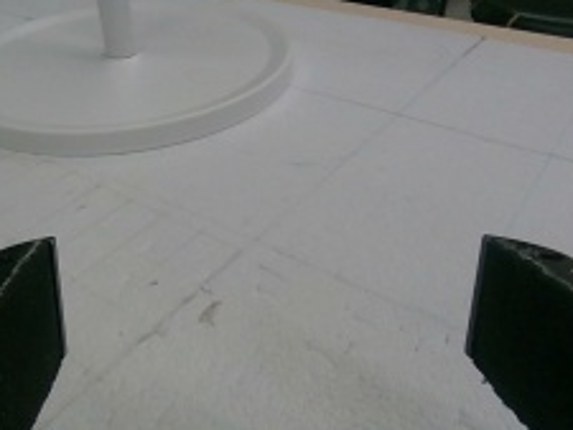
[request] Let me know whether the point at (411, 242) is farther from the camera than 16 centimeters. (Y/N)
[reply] Y
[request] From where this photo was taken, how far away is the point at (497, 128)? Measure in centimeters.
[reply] 28.3
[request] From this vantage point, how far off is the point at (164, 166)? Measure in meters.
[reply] 0.251
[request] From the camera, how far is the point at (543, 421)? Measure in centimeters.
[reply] 9.0
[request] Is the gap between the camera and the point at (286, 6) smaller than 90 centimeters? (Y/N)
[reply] Y
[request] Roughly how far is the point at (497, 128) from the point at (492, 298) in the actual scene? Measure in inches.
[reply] 7.8
